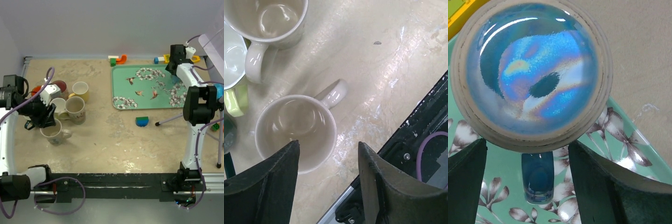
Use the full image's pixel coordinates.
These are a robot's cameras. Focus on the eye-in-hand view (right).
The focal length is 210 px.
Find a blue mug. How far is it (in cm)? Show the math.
Position in the image: (533, 72)
Endpoints: (454, 46), (591, 125)
Apparent size = √((591 - 454)² + (125 - 46)²) = 158 px
Actual size ≈ 7.9 cm
Distance = focal length · actual size / apparent size = 210 · 7.9 / 158 = 10.5 cm
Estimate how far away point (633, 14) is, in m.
0.215
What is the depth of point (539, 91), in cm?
9.8
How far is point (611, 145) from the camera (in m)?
0.216
